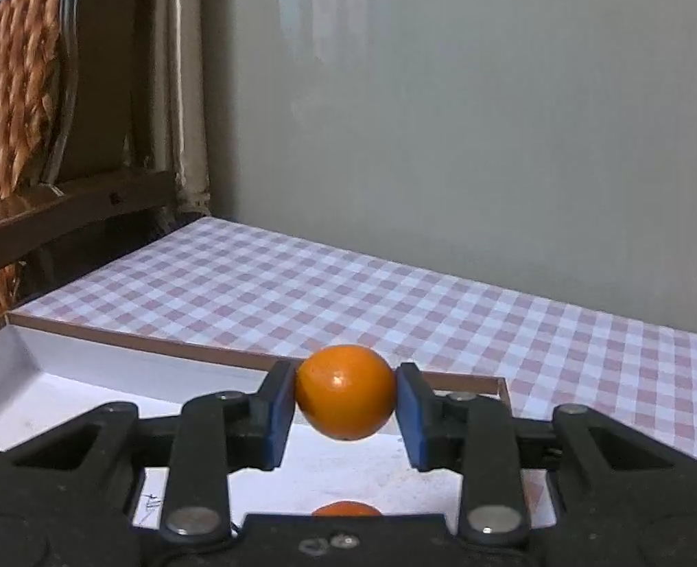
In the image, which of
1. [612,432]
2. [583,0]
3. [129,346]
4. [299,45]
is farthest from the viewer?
[299,45]

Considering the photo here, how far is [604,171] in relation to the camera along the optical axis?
1.362 feet

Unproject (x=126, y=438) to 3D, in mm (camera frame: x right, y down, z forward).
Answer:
(-39, 28, 81)

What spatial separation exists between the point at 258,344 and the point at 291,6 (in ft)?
1.27

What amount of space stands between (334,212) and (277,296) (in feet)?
0.58

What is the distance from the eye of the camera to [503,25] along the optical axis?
0.41 metres

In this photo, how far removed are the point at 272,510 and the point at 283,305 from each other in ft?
0.72

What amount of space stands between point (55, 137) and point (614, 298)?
0.63m

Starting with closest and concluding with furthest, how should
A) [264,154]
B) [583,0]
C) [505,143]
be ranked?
[583,0] < [505,143] < [264,154]

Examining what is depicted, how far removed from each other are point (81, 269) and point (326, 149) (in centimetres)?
31.8

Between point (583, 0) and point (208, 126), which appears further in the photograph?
point (208, 126)

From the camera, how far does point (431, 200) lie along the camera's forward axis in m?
0.52

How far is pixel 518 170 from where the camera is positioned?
460mm

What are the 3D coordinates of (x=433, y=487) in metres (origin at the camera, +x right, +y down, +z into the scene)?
(0.044, 0.107, 0.251)

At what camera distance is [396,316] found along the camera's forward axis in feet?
1.37

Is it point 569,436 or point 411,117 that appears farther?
point 411,117

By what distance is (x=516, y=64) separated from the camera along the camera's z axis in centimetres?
42.3

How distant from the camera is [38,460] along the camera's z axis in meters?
0.07

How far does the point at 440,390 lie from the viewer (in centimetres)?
27.2

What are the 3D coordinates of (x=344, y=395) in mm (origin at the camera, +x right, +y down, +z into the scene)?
(-1, 30, 133)

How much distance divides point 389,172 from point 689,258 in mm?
320

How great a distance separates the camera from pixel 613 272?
1.452 ft

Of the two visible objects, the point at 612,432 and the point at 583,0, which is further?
the point at 583,0
